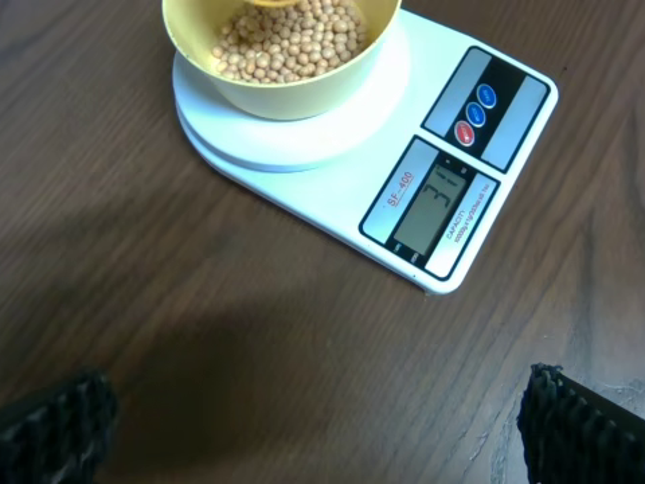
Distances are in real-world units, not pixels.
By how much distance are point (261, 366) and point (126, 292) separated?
0.305 ft

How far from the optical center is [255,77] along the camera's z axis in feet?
0.797

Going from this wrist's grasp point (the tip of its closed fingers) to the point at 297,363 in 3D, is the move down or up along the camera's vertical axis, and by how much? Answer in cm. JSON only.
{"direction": "down", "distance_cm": 3.2}

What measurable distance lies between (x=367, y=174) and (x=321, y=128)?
0.036 meters

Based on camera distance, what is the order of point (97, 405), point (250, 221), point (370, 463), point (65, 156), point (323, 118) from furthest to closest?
point (65, 156) → point (250, 221) → point (323, 118) → point (370, 463) → point (97, 405)

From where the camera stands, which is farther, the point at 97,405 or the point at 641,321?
the point at 641,321

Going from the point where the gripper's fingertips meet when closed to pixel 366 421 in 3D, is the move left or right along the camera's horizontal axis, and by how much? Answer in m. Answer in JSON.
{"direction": "right", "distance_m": 0.024}

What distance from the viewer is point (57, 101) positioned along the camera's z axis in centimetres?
30.9

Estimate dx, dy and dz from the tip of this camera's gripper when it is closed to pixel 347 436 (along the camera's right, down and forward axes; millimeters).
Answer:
(14, 65, 127)

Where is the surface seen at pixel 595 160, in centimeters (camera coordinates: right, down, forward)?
(16.4, -4.9, 26.0)

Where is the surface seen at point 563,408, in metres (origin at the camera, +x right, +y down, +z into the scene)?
(0.047, 0.032, 0.084)

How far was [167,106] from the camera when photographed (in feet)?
0.979

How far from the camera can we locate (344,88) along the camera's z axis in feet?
0.721

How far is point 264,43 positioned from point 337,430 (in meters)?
0.217

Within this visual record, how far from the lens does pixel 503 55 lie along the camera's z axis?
0.266m

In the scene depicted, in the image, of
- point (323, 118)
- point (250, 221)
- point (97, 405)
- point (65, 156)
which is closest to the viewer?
point (97, 405)

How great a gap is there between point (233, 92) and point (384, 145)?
0.298ft

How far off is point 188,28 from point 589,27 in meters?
0.259

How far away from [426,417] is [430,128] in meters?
0.159

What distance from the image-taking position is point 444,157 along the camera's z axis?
24.9cm

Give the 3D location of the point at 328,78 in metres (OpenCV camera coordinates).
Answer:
(0.003, -0.074, 0.199)

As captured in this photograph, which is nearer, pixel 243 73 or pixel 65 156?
pixel 243 73

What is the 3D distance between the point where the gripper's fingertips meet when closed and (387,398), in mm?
143

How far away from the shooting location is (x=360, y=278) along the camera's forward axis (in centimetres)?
24.8

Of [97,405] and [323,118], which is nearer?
[97,405]

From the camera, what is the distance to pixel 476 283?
242 mm

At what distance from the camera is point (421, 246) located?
235 millimetres
